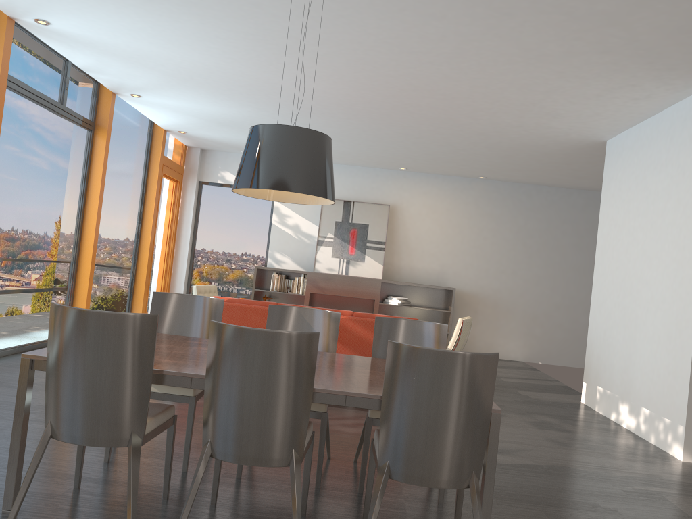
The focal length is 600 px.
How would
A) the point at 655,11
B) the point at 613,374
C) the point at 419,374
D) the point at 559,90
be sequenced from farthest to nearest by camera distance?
the point at 613,374 → the point at 559,90 → the point at 655,11 → the point at 419,374

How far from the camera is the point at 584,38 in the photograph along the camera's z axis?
4.44m

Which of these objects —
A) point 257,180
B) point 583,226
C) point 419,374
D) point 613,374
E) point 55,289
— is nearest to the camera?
point 419,374

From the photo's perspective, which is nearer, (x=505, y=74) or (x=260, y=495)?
(x=260, y=495)

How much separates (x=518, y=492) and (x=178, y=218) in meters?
8.32

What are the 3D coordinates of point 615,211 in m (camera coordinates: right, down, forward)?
(3.03, -0.48, 6.73)

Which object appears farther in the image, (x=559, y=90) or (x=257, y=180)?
(x=559, y=90)

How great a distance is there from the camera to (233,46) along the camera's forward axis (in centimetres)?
543

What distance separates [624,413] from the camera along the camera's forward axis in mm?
5998

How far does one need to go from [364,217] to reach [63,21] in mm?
6172

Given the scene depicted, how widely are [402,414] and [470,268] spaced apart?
8.45 m

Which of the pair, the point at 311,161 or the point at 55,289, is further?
the point at 55,289

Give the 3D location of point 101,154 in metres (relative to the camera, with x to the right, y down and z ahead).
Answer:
(-3.04, -1.24, 7.46)

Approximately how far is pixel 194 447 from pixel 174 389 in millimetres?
637

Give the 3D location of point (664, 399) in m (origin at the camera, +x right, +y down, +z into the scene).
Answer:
(2.80, 1.27, 5.26)

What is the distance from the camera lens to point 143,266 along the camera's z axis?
9.38 meters

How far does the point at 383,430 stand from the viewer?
8.37ft

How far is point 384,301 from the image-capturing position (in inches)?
399

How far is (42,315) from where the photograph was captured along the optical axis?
22.3ft

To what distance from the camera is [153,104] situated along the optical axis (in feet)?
25.9

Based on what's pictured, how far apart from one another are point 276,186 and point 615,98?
13.5 ft

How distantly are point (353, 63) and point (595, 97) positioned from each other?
233cm

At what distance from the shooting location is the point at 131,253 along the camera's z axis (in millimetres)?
9187
